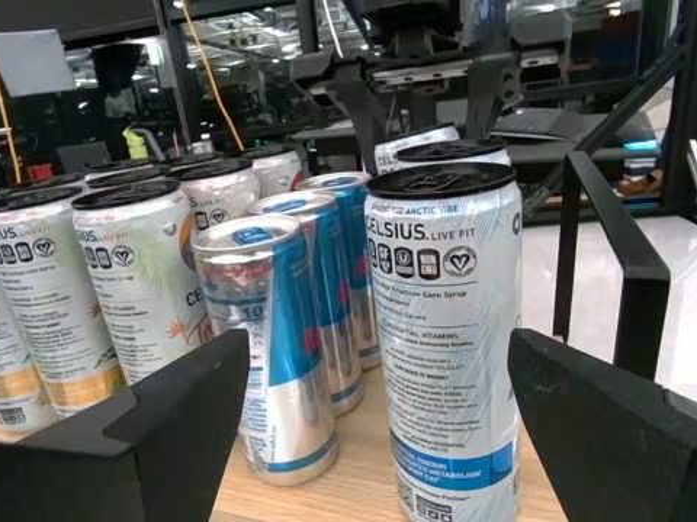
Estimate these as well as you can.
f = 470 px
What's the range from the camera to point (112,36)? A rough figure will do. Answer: 3287 millimeters
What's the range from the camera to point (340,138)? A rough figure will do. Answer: 1199 millimeters
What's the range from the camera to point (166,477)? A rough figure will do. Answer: 65 millimeters
